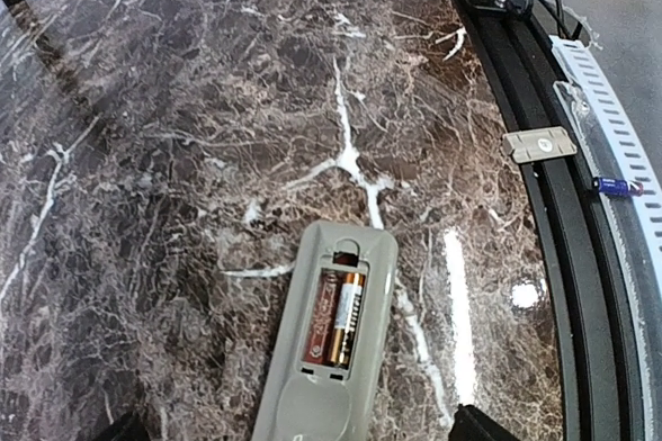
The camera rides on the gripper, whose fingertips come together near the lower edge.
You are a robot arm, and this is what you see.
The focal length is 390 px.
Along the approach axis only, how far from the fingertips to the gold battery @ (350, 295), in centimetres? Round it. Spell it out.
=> eight centimetres
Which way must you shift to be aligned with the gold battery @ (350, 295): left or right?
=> right
